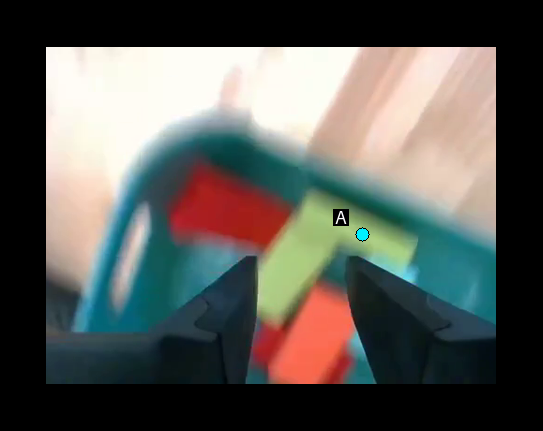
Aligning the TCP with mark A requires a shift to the right.
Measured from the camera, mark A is 0.16m away.
